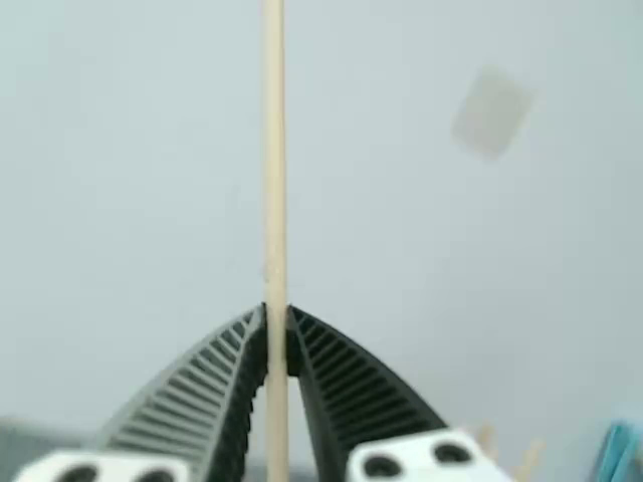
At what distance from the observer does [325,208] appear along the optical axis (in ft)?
1.223

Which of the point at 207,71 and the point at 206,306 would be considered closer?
the point at 207,71

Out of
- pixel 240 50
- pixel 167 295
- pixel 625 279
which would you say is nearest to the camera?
pixel 240 50

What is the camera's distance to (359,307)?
0.407m

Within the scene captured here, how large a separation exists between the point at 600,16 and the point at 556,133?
93mm

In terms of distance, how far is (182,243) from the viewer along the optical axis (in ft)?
1.188

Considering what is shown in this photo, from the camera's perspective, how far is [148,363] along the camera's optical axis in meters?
0.387

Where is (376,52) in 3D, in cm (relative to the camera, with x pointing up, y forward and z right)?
(14.2, 34.0, 4.1)

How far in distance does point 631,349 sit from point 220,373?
0.521 metres

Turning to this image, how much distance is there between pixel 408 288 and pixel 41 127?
31.4 cm

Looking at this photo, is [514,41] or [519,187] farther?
[519,187]

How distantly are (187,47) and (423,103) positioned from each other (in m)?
0.181

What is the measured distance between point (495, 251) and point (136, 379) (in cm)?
33.5

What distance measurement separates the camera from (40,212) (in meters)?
0.337

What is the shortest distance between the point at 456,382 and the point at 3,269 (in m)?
0.408

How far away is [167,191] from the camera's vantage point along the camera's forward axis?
0.348 meters

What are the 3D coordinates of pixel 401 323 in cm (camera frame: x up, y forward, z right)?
(-7.5, 42.0, 7.4)

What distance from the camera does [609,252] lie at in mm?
432

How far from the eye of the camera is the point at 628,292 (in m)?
0.451

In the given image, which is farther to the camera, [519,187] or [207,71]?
[519,187]

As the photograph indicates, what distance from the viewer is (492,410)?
0.471 m

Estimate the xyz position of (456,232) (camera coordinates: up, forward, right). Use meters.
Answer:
(0.009, 0.400, 0.119)

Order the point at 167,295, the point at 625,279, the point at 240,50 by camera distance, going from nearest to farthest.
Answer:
the point at 240,50, the point at 167,295, the point at 625,279
